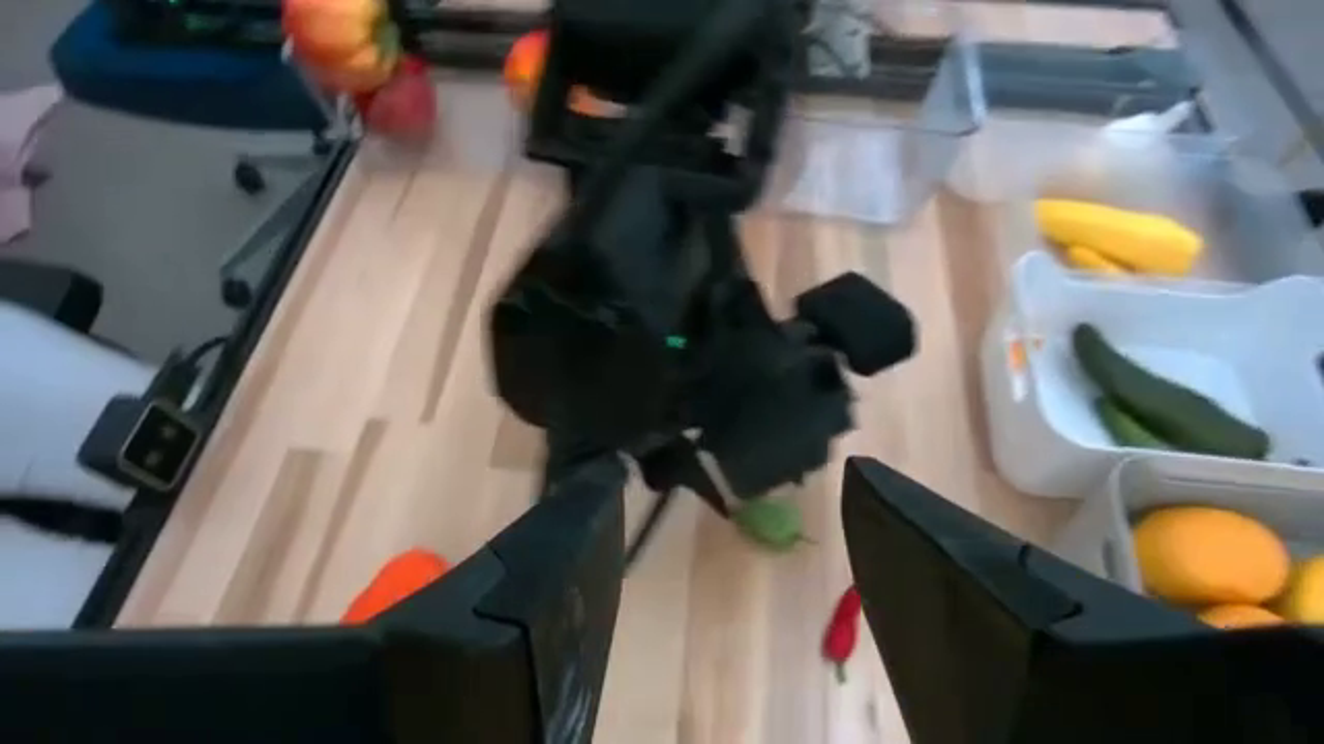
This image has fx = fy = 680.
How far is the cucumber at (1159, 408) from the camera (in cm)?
41.8
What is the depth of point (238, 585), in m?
0.384
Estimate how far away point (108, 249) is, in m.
1.548
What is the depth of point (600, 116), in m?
0.228
